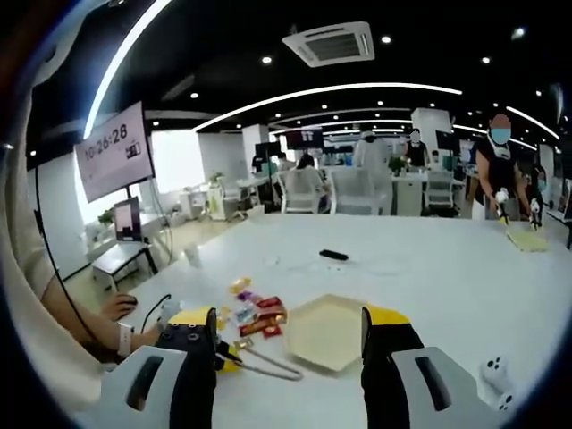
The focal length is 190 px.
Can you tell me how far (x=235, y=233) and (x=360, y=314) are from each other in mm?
841

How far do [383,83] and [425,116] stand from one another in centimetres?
222.2

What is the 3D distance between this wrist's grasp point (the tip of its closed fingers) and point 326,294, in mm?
366

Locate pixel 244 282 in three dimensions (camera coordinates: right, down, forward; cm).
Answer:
(-14.4, 19.8, 57.6)

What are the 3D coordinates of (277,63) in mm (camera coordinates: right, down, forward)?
(-202, -2690, 2399)

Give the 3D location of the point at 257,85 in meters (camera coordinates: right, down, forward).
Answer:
(-0.662, -2.865, 3.198)

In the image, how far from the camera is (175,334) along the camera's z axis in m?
0.069

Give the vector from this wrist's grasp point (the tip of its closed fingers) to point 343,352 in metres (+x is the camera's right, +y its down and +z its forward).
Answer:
(0.099, 0.210, 0.178)

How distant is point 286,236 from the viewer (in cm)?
94.5

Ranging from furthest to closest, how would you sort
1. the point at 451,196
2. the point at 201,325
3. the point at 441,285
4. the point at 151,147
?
the point at 151,147 > the point at 451,196 > the point at 441,285 > the point at 201,325

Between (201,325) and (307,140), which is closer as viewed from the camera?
(201,325)

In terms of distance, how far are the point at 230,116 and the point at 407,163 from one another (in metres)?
4.806

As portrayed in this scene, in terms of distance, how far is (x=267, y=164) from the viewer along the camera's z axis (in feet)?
13.802

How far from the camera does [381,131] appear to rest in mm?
5063

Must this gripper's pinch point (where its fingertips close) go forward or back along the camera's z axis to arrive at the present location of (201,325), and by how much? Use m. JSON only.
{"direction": "back", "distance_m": 0.046}

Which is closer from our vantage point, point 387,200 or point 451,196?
point 387,200

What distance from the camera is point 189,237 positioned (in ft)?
10.898

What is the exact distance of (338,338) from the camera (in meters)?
0.347

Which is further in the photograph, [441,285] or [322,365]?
[441,285]

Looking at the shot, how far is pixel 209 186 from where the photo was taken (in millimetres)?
4038

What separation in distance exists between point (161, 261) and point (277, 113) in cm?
504.3

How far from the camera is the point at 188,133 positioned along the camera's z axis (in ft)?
14.974

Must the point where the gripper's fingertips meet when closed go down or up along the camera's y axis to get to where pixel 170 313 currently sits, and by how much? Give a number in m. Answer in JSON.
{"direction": "down", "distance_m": 0.080}

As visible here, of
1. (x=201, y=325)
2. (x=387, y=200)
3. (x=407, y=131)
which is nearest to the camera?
(x=201, y=325)

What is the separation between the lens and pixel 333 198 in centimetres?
191.1

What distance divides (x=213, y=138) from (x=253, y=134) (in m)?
1.325

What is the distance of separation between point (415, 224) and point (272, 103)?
4.847m
